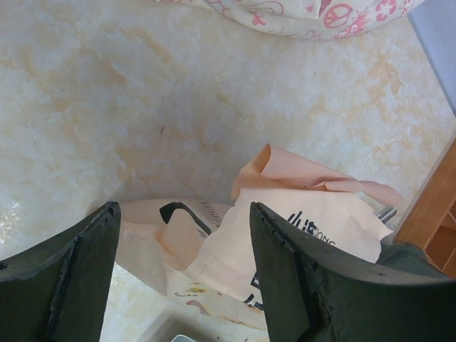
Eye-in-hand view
> What's the approach distance from the fingertips to the bag at (312, 189)?
a) 38 mm
b) 19 mm
a
> Identify whether the bag at (312, 189) is left or right of the gripper in the image.
a) left
b) right
b
